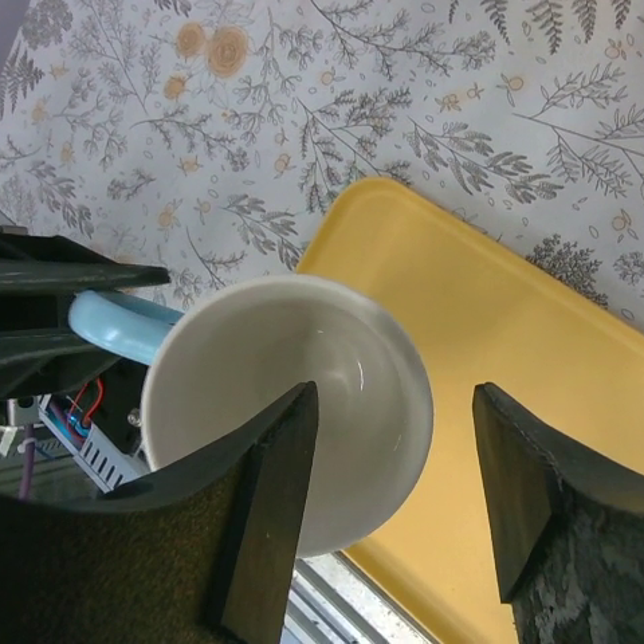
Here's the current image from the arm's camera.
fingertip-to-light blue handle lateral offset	left: 3.1 inches
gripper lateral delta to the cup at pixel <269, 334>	left: 1.7 inches
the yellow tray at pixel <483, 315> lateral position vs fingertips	right: 2.1 inches
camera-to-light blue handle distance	6.0 inches
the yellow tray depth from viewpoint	12.7 inches
